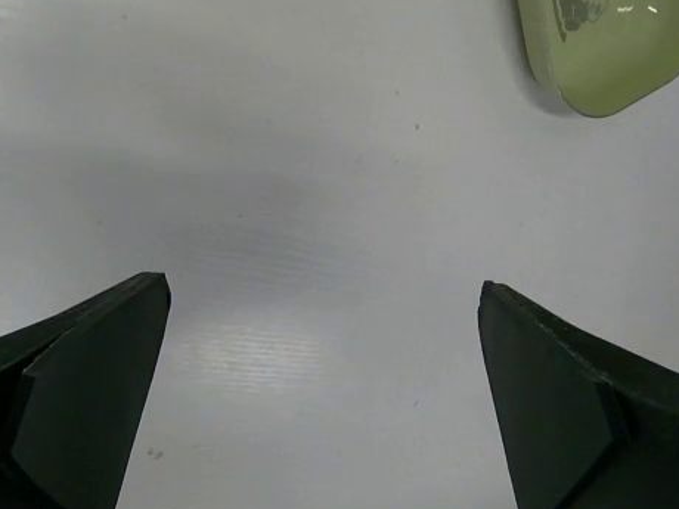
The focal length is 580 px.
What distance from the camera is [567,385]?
0.09 meters

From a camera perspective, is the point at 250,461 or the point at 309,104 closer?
the point at 309,104

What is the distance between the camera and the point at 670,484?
63 millimetres

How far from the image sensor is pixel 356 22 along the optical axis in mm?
285

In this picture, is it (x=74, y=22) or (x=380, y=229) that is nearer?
(x=74, y=22)

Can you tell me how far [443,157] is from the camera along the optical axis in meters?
0.33

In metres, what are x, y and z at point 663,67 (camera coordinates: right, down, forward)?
(0.210, -0.121, 0.365)

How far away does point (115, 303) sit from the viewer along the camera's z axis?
12.2 centimetres

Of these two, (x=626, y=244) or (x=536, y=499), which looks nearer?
(x=536, y=499)

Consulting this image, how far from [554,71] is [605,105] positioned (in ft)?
0.17

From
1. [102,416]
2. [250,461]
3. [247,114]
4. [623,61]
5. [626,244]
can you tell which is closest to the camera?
[102,416]

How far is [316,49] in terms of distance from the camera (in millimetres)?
279

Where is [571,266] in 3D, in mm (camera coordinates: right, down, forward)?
(167, 8, 415)

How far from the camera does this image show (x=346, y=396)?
35.0cm

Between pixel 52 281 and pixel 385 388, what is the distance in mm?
203

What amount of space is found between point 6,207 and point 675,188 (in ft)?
1.49

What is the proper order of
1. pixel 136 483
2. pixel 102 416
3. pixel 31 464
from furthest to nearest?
1. pixel 136 483
2. pixel 102 416
3. pixel 31 464

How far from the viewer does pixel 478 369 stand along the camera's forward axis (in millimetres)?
399

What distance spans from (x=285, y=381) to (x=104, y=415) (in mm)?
215

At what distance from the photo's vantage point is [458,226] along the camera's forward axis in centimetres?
35.3

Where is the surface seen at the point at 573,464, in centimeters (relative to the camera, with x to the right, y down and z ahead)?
(3.6, 3.2, 8.9)

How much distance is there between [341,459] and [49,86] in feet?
0.86

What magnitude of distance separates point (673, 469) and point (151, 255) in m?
0.24
